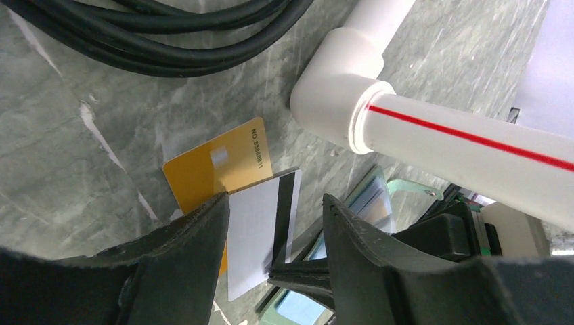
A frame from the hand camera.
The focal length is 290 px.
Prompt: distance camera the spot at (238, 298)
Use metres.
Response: Around 0.198 metres.

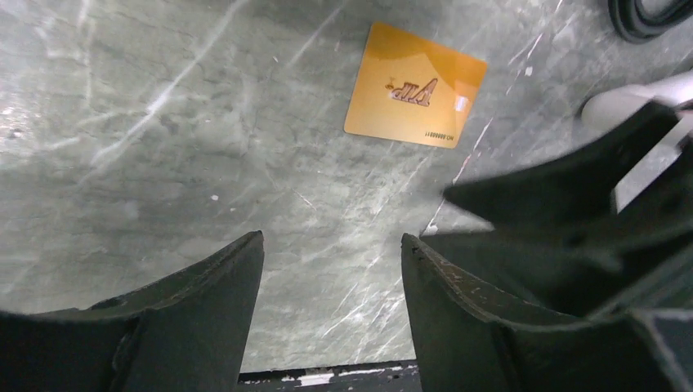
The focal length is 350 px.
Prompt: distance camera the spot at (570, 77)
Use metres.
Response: Around 0.253 metres.

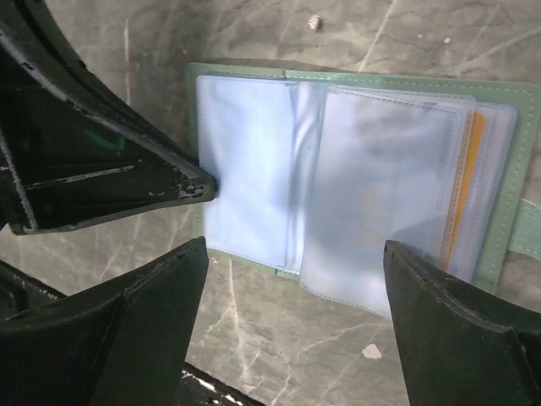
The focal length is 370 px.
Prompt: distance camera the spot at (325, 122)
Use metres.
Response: Around 0.155 metres.

